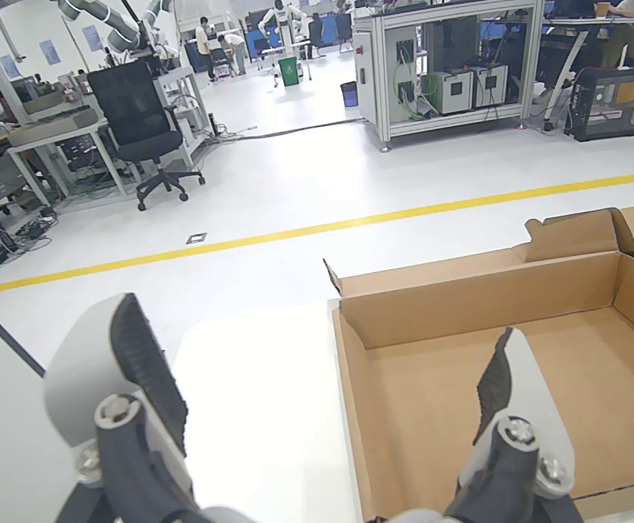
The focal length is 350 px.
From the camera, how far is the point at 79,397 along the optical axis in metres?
0.081

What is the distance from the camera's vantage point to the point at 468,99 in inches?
114.06

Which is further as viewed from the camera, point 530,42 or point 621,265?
point 530,42

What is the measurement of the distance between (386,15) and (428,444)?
2.937 metres

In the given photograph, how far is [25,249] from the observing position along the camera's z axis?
8.979ft

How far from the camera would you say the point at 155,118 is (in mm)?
2951

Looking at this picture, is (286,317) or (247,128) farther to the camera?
(247,128)

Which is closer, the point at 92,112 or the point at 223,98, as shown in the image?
the point at 92,112

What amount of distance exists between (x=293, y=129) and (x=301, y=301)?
291.7 centimetres

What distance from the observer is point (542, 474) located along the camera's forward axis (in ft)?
0.228

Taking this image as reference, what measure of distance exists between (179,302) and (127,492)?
184.2cm

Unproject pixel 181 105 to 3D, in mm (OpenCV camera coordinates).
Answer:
(-1332, -1529, 3636)

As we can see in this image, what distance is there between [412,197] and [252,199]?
3.809 feet

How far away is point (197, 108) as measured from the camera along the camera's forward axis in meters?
4.007

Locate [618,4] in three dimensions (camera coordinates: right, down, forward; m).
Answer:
(2.238, -1.925, 2.613)

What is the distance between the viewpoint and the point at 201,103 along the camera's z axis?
414.9 cm

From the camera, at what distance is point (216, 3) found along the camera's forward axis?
232.09 inches

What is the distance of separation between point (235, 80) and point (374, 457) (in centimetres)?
691.8

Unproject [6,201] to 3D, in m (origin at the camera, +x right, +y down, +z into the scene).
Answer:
(-2.986, -0.592, 3.339)

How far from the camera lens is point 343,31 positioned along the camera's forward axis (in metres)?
5.995

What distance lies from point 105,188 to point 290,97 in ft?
9.282

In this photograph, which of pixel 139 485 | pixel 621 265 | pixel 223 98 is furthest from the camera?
pixel 223 98

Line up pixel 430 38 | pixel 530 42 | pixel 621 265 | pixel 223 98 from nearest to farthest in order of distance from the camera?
pixel 621 265
pixel 530 42
pixel 430 38
pixel 223 98
